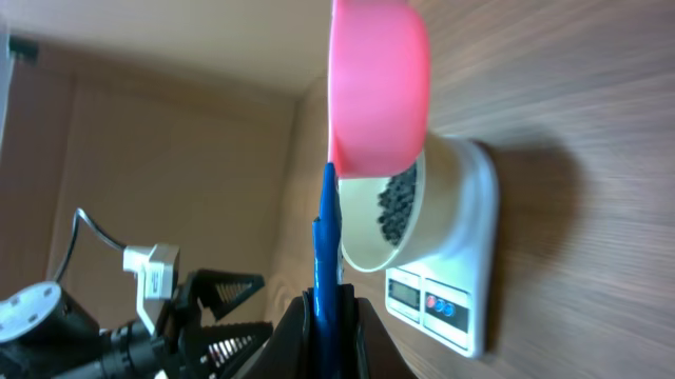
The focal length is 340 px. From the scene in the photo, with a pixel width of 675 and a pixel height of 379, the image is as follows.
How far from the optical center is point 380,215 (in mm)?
428

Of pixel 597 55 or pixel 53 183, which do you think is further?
pixel 53 183

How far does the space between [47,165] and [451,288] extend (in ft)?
3.342

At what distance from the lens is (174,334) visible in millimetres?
319

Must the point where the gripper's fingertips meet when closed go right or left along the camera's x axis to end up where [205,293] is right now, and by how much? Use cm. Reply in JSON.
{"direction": "left", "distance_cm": 14.9}

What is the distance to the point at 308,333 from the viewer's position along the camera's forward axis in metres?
0.077

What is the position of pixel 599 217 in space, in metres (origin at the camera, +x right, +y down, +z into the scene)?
(0.194, 0.021, 0.247)

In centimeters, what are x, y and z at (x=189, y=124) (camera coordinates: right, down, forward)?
(-42.3, -18.8, 99.8)

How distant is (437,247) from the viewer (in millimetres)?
327

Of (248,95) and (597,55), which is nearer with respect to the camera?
(597,55)

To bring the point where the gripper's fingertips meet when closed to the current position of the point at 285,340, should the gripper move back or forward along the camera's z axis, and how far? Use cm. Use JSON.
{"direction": "back", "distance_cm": 2.7}

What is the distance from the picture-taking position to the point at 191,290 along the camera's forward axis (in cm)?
37.2

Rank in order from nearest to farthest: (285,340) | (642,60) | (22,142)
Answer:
(285,340)
(642,60)
(22,142)

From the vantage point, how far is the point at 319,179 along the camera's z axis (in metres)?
0.803

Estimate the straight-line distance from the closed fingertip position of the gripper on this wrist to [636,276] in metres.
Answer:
0.237

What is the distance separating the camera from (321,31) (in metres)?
0.710

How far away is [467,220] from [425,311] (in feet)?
0.395

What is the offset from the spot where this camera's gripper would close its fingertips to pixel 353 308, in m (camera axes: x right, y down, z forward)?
(0.005, -0.006, -0.013)

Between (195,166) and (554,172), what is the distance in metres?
0.936

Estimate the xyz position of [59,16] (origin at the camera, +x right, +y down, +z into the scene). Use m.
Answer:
(-0.633, -0.399, 0.782)

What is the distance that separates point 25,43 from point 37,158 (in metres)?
0.287

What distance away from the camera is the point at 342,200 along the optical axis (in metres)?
0.428

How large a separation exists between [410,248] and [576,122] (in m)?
0.168

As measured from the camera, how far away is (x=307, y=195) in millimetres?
860

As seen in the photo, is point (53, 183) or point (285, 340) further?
point (53, 183)

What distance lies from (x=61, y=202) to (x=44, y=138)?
6.67 inches

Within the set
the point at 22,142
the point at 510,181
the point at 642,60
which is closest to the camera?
the point at 642,60
